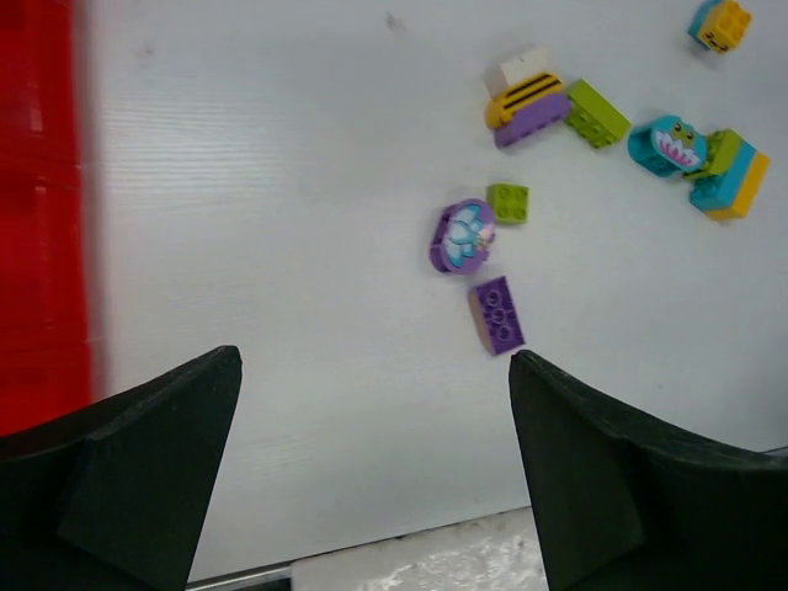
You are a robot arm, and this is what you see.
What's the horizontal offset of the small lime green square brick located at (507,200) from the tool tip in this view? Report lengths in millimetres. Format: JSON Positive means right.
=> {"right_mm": 104}
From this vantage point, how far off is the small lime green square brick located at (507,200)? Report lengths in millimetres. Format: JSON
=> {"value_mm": 406}
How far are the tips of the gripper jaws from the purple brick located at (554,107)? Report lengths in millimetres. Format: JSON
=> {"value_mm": 340}
